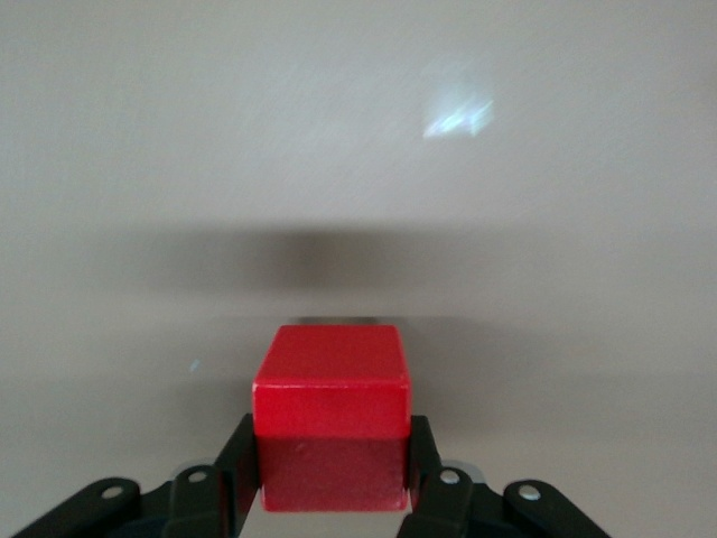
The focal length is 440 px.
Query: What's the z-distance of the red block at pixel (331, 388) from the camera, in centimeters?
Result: Roughly 13.4 cm.
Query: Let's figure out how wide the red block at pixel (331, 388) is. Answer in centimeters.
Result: Just about 4.9 cm.
